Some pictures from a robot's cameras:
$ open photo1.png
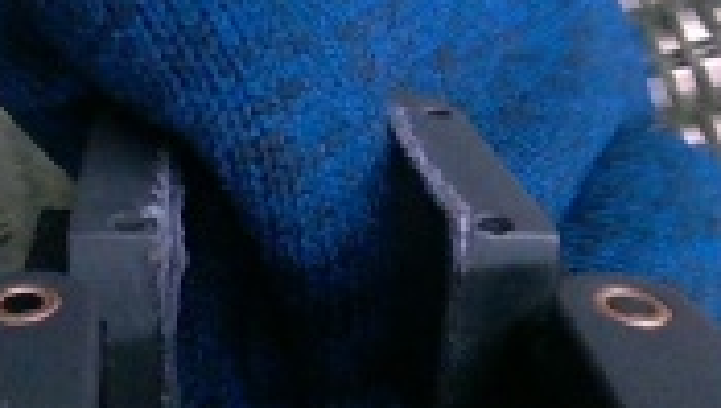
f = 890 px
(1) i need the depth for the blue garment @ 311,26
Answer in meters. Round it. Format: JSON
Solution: {"estimate_m": 0.09}
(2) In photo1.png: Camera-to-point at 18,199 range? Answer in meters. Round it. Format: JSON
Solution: {"estimate_m": 0.20}
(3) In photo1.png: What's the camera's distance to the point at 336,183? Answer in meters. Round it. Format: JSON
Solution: {"estimate_m": 0.09}
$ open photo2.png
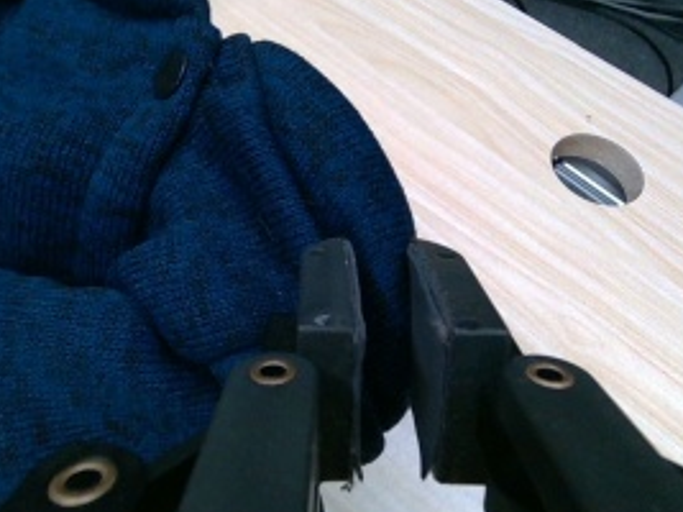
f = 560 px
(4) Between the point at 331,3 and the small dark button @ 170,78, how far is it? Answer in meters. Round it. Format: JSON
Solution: {"estimate_m": 0.28}
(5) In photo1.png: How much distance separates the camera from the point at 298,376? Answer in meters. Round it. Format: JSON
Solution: {"estimate_m": 0.10}
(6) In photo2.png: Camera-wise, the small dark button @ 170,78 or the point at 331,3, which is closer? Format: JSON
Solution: {"estimate": "small dark button @ 170,78"}
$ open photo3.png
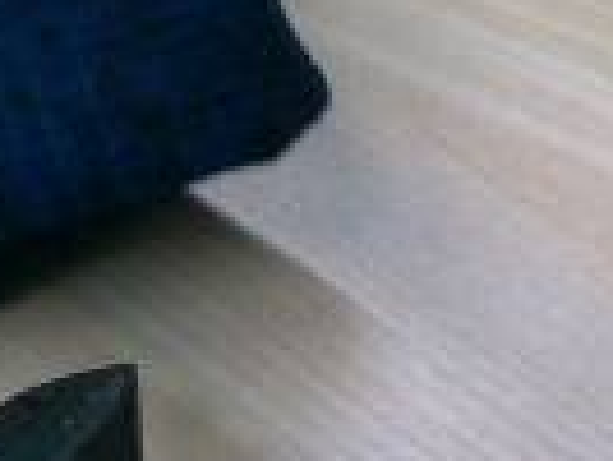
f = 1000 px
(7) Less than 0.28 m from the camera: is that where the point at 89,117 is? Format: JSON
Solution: {"estimate": true}
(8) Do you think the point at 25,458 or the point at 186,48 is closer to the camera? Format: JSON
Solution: {"estimate": "point at 25,458"}
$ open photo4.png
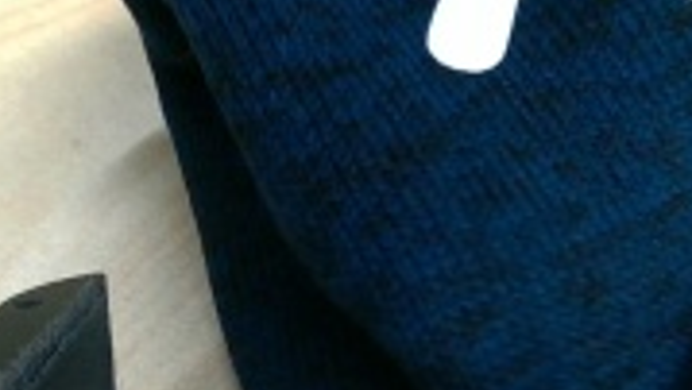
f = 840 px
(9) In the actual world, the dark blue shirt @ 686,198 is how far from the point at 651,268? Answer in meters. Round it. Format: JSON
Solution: {"estimate_m": 0.01}
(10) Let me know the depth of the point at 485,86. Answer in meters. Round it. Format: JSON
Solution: {"estimate_m": 0.09}
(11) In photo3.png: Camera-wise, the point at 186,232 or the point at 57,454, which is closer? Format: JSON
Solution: {"estimate": "point at 57,454"}
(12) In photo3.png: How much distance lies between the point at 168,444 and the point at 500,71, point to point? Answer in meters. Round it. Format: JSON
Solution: {"estimate_m": 0.07}
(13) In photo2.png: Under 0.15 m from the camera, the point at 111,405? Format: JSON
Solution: {"estimate": true}
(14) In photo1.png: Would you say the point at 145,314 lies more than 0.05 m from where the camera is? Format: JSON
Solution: {"estimate": true}
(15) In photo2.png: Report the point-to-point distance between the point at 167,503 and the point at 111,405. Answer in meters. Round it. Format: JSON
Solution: {"estimate_m": 0.03}
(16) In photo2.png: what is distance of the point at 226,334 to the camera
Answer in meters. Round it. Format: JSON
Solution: {"estimate_m": 0.09}
